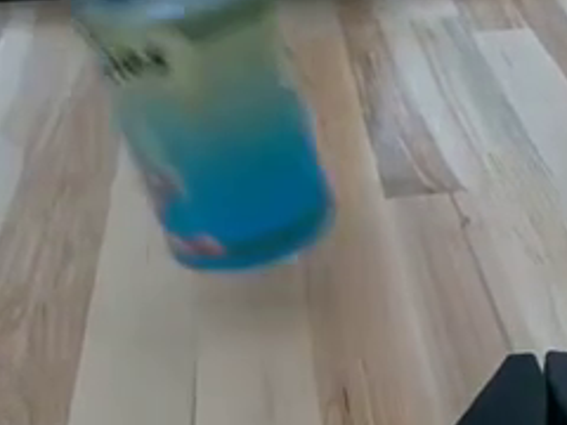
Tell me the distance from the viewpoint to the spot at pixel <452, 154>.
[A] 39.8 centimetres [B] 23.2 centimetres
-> A
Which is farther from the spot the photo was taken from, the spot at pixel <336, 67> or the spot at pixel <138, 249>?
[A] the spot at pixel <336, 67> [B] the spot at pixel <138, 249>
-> A
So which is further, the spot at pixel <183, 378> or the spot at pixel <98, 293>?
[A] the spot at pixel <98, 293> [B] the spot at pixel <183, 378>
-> A
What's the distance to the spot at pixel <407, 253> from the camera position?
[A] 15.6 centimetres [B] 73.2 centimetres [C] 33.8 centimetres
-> C
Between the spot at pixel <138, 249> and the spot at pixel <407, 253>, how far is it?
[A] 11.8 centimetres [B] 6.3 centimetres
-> A
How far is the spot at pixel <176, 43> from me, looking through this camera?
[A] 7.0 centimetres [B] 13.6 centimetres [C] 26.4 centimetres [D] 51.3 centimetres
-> C
